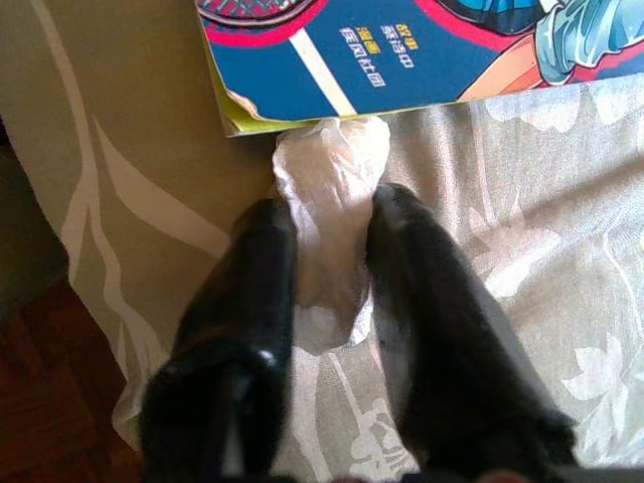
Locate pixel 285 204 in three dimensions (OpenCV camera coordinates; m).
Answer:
(-0.008, -0.008, 0.095)

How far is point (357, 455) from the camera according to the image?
0.430ft

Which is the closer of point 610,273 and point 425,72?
point 425,72

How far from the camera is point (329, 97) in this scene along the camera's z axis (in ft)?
0.284

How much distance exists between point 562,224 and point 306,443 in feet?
0.358

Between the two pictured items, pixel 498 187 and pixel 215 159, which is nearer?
pixel 215 159

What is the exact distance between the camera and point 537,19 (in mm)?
103

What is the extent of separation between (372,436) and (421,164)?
86 millimetres

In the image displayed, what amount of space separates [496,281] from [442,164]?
0.045m

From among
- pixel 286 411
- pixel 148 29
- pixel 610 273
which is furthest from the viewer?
pixel 610 273

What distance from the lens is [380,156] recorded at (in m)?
0.105

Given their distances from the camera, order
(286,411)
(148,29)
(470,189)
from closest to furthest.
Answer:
(286,411) < (148,29) < (470,189)

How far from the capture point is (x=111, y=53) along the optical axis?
0.094 meters

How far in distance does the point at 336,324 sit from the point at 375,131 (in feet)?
0.163

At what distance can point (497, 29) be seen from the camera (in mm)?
100

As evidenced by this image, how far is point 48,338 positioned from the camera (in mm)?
776

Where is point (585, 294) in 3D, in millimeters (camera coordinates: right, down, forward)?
(96, 21, 145)

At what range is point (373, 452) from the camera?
0.433ft

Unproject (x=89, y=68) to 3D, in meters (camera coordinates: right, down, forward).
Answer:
(-0.053, -0.039, 0.094)

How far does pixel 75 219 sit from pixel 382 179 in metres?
0.079

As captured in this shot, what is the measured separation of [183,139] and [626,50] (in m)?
0.124

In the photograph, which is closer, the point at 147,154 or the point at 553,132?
the point at 147,154

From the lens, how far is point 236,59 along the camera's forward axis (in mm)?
83
